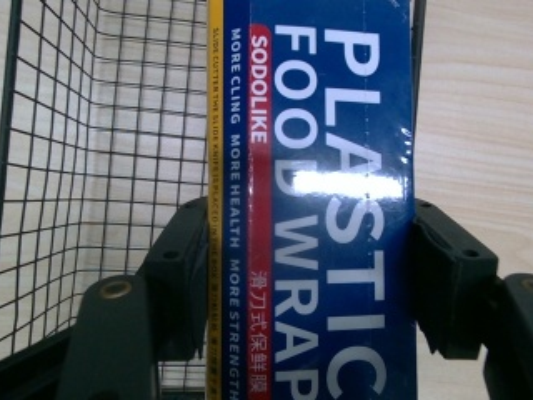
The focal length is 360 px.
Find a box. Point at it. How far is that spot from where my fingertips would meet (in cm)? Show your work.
Where the fingertips would meet: pixel (300, 224), depth ≈ 11.4 cm
Box: pixel (312, 197), depth ≈ 8.6 cm
Ahead = object depth − fingertip depth = 8.6 − 11.4 = -2.8 cm
Right of the fingertips ≈ 0.0 cm
Down from the fingertips ≈ -0.8 cm
Straight-line distance = √(ahead² + right² + down²) = √((-2.8)² + 0.0² + (-0.8)²) = 2.9 cm
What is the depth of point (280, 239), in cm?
8.4
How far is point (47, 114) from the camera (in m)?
0.196
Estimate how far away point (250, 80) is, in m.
0.086
